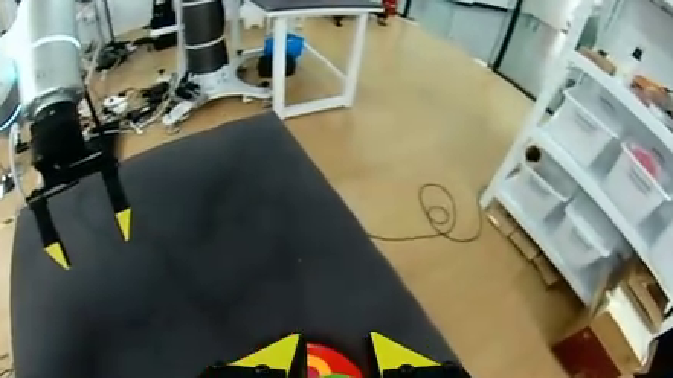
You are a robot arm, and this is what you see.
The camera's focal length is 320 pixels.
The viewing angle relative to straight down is 42°.
